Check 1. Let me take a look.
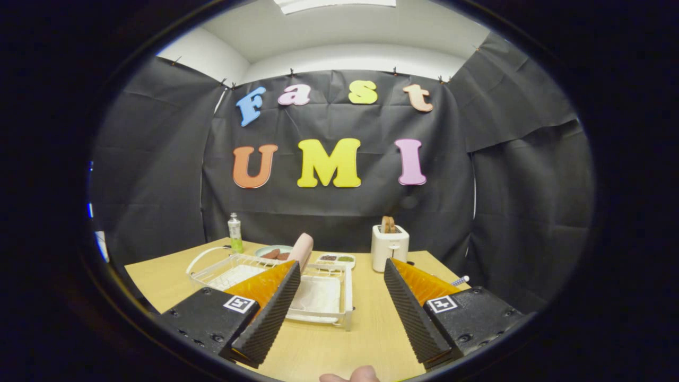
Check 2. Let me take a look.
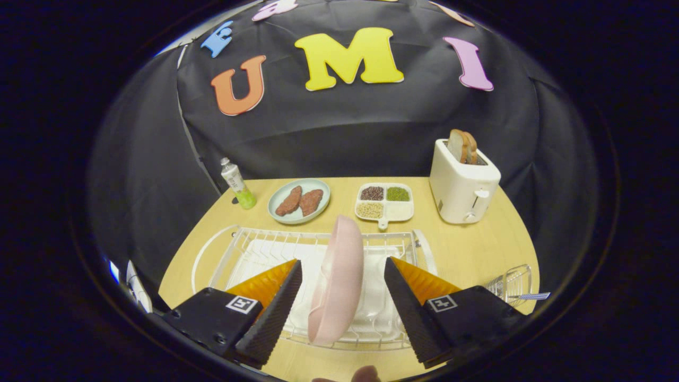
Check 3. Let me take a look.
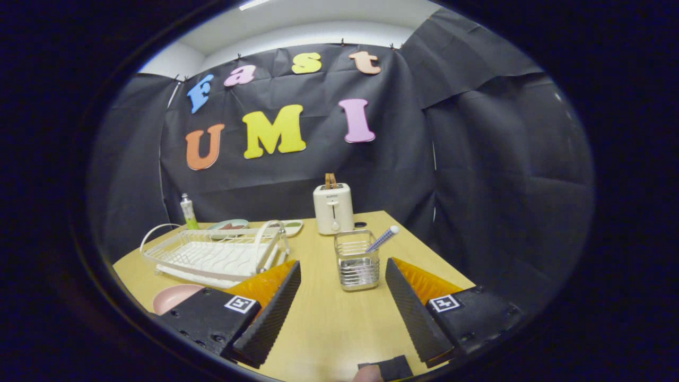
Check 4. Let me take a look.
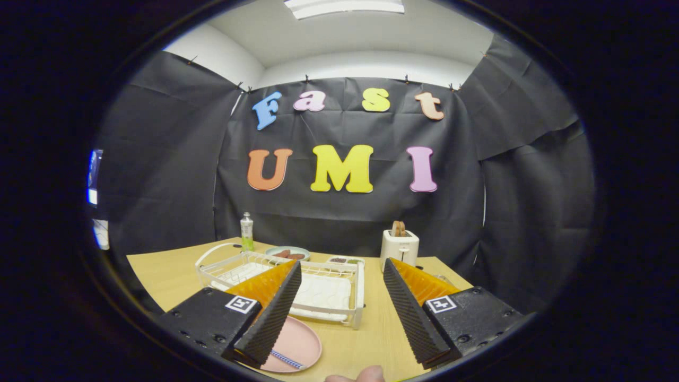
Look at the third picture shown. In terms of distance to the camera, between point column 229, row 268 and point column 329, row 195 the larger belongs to point column 329, row 195.
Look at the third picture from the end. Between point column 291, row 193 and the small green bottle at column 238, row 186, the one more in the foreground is the small green bottle at column 238, row 186.
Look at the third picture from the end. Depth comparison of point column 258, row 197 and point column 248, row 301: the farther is point column 258, row 197.
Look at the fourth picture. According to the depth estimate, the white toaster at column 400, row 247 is 52.6 cm from the camera.
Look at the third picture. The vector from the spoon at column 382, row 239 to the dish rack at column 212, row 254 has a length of 46.0 cm.
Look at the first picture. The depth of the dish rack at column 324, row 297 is 35.5 cm.
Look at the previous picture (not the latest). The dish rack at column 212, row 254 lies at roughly 34.5 cm from the camera.
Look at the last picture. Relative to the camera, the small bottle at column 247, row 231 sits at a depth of 63.6 cm.
